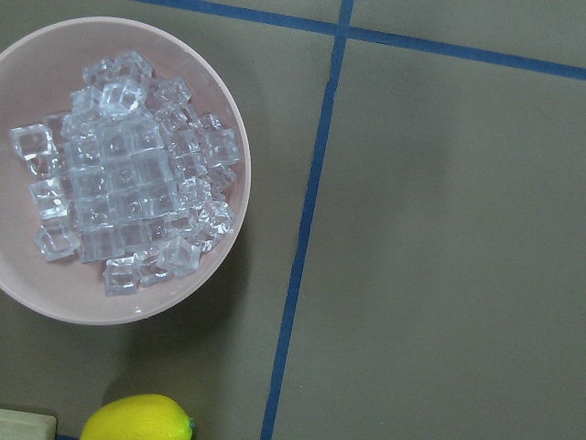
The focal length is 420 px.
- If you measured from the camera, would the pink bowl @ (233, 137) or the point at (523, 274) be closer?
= pink bowl @ (233, 137)
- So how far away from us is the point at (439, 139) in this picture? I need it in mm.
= 366
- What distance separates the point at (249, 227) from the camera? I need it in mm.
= 372
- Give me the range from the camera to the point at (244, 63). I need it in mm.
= 369
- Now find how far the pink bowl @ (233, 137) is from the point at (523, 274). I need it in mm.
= 272
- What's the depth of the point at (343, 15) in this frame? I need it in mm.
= 366
